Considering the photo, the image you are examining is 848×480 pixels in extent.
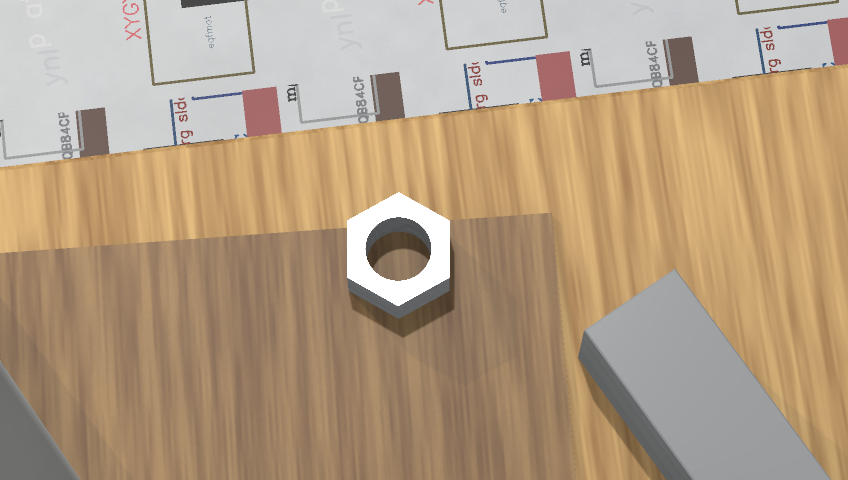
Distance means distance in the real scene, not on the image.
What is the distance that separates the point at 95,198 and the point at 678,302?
0.19m

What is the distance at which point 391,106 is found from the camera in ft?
5.12

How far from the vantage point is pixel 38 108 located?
1561 mm

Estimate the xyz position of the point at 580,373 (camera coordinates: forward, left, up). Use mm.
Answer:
(870, -50, -42)

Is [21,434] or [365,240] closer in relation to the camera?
[21,434]

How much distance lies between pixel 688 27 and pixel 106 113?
33.6 cm

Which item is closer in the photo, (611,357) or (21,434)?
(21,434)

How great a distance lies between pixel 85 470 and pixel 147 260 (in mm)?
70

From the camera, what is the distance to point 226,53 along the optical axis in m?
1.57

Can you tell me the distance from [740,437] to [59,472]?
1.400 ft

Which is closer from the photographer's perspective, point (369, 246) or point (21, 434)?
point (21, 434)

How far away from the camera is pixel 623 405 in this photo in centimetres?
85.0

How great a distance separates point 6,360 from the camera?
2.851ft

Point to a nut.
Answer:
[391,221]

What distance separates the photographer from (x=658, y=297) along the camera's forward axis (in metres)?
0.84

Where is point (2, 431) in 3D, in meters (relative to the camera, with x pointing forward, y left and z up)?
(0.379, 0.058, -0.026)

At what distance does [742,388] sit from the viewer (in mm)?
830

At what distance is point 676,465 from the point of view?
0.83 meters
